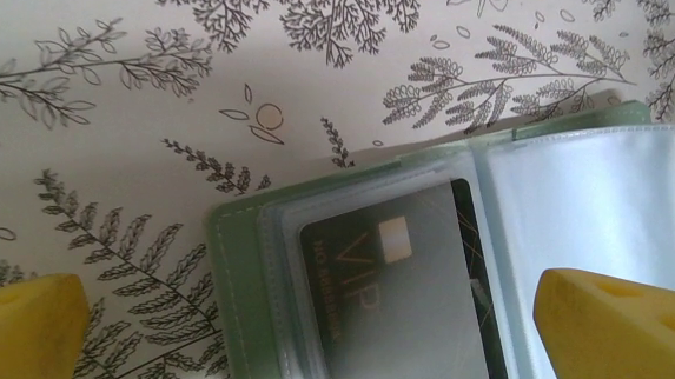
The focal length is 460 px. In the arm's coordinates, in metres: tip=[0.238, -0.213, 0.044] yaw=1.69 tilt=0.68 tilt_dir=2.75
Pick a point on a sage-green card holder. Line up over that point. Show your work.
Sage-green card holder: pixel (369, 288)
Going straight down, the gripper lands at: (282, 274)
Error right in the picture ≈ 0.024 m
Error up in the picture ≈ -0.005 m
Picture right, in the arm's axes = (cos(yaw), sin(yaw)) = (cos(1.69), sin(1.69)) = (-0.119, 0.993)
Picture up, in the arm's axes = (-sin(yaw), cos(yaw)) = (-0.993, -0.119)
Move = error right × picture right + error up × picture up = 0.024 × (-0.119, 0.993) + (-0.005) × (-0.993, -0.119) = (0.002, 0.024) m
Target = tip + move = (0.238, -0.213) + (0.002, 0.024) = (0.240, -0.189) m
Length of the move = √(0.002² + 0.024²) = 0.024 m
Lined up before moving (within 0.02 m)? 0.024 ≥ 0.02, so no
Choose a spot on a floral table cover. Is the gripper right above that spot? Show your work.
Floral table cover: pixel (173, 28)
Going straight down, the gripper lands at: (282, 274)
Error right in the picture ≈ -0.026 m
Error up in the picture ≈ 0.063 m
Picture right, in the arm's axes = (cos(yaw), sin(yaw)) = (cos(1.69), sin(1.69)) = (-0.119, 0.993)
Picture up, in the arm's axes = (-sin(yaw), cos(yaw)) = (-0.993, -0.119)
Move = error right × picture right + error up × picture up = -0.026 × (-0.119, 0.993) + 0.063 × (-0.993, -0.119) = (-0.059, -0.033) m
Target = tip + move = (0.238, -0.213) + (-0.059, -0.033) = (0.179, -0.246) m
Length of the move = √((-0.059)² + (-0.033)²) = 0.068 m
Lined up (within 0.02 m)? 0.068 ≥ 0.02, so no
